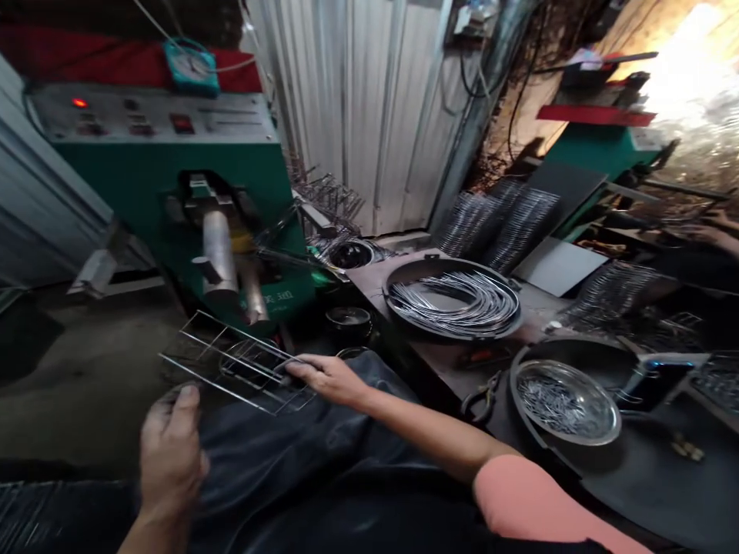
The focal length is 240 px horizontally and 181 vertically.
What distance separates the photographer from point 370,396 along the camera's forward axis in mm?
295

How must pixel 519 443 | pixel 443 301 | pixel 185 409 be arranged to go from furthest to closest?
1. pixel 443 301
2. pixel 519 443
3. pixel 185 409

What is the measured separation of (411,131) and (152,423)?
1.572 metres

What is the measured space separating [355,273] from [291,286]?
9.92 inches

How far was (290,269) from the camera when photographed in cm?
79.1

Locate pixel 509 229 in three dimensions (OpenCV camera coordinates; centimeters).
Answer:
(84.5, -38.0, 144.1)

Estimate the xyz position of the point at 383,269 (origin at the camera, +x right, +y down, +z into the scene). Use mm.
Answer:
(51, -32, 844)

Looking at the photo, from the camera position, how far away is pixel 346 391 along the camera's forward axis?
0.957 ft

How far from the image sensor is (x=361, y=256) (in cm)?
122.8

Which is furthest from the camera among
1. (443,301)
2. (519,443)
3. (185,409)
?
(443,301)

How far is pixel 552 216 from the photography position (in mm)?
1319

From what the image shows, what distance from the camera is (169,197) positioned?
0.516 m

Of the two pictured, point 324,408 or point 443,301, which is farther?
point 443,301

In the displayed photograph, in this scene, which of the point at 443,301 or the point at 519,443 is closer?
the point at 519,443

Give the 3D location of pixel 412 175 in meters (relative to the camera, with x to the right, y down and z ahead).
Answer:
(0.247, -0.776, 1.412)

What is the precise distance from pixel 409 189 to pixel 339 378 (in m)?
1.476

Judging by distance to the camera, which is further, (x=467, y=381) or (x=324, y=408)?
(x=467, y=381)

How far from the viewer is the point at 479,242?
167.0cm

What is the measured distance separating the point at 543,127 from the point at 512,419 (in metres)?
2.649

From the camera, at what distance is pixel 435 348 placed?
62.8 cm

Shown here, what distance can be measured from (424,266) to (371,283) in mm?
187

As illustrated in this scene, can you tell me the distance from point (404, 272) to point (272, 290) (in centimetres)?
47.8

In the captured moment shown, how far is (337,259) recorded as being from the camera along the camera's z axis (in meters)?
1.433
